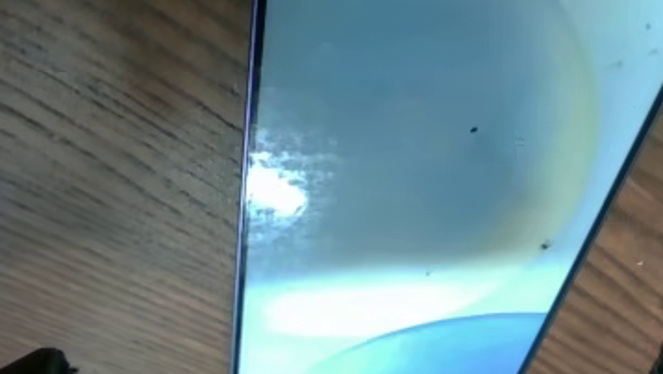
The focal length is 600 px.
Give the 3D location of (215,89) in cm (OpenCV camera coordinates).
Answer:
(-2.2, -1.9, 11.6)

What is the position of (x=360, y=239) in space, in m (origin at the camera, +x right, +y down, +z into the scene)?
(0.006, 0.011, 0.127)

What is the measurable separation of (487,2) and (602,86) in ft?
0.091

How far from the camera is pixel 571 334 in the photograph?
161mm

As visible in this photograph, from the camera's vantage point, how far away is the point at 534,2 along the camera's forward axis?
9.6cm

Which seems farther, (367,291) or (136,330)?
(136,330)

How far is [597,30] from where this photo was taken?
99 mm

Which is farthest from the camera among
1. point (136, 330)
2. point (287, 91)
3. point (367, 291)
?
point (136, 330)

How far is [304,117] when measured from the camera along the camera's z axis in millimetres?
110

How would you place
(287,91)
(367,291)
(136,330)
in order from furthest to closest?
(136,330), (367,291), (287,91)

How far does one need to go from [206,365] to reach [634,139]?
4.79 inches

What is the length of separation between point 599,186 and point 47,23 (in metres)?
0.109

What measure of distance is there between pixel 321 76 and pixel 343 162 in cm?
1.8

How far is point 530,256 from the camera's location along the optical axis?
0.428ft

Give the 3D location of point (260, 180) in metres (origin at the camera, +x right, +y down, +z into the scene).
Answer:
(-0.014, -0.001, 0.119)

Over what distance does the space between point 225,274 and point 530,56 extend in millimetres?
86

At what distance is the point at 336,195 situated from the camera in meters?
0.120

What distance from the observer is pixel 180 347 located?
16.2 cm

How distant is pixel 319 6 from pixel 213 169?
46mm

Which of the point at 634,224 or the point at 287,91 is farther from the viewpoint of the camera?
the point at 634,224

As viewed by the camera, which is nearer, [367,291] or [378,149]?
[378,149]

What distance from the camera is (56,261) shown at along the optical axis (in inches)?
5.66

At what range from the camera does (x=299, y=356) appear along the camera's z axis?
15.0 centimetres
